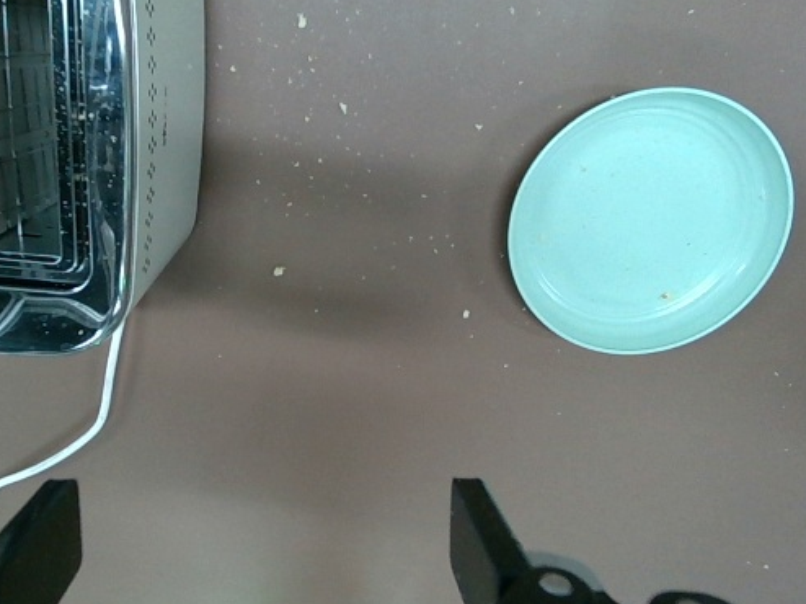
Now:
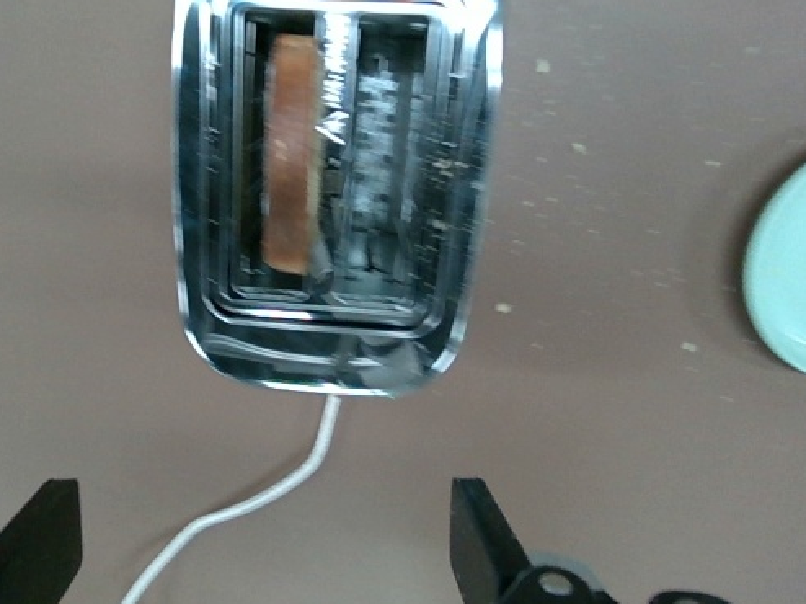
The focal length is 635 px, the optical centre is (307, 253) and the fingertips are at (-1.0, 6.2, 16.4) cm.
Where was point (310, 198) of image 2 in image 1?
out of view
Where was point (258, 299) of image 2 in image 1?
out of view
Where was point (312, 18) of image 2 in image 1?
out of view
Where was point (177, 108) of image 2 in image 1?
out of view
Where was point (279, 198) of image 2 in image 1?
out of view
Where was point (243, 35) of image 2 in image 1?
out of view
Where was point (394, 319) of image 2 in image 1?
[51, 277]
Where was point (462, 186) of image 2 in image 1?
[99, 139]
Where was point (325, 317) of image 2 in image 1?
out of view
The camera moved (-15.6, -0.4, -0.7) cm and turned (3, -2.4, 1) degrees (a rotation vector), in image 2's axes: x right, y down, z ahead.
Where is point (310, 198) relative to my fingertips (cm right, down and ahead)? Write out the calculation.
In image 1: out of view, so can't triangulate
Depth by eye ≈ 26.4 cm
Right of the camera = (x − centre x) × depth ÷ focal length = (310 − 307) × 26.4 ÷ 635 = 0.1 cm
Down from the camera = (y − centre y) × depth ÷ focal length = (198 − 253) × 26.4 ÷ 635 = -2.3 cm
From the fingertips = (right, down, depth) − fingertips = (0.1, -2.3, 26.4) − (-1.0, 6.2, 16.4) = (1.1, -8.5, 10.0) cm
If I closed now, would that point be between the fingertips? no
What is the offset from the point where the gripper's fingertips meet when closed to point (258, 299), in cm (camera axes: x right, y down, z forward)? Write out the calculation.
In image 1: out of view, so can't triangulate
Depth by eye ≈ 32.1 cm
Right of the camera = (x − centre x) × depth ÷ focal length = (258 − 307) × 32.1 ÷ 635 = -2.5 cm
Down from the camera = (y − centre y) × depth ÷ focal length = (299 − 253) × 32.1 ÷ 635 = 2.3 cm
From the fingertips = (right, down, depth) − fingertips = (-2.5, 2.3, 32.1) − (-1.0, 6.2, 16.4) = (-1.5, -3.9, 15.7) cm
If I closed now, would that point be between the fingertips? no
